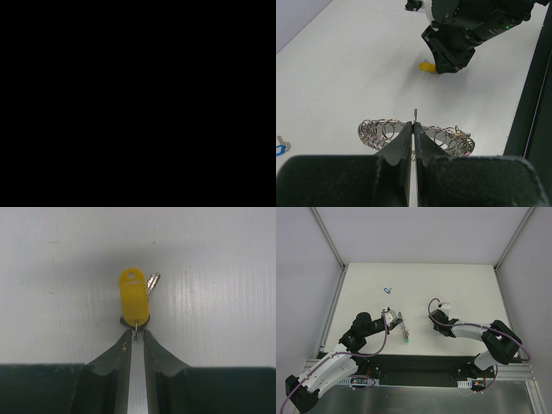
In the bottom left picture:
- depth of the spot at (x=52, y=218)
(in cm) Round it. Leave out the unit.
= 15
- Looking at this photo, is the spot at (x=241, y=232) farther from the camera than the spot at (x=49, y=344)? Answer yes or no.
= no
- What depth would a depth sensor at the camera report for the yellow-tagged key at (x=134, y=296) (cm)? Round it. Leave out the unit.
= 14
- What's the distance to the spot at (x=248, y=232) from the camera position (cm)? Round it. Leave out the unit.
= 14
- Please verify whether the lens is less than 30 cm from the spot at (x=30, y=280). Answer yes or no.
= yes
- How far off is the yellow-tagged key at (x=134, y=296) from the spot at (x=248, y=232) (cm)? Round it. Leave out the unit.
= 10
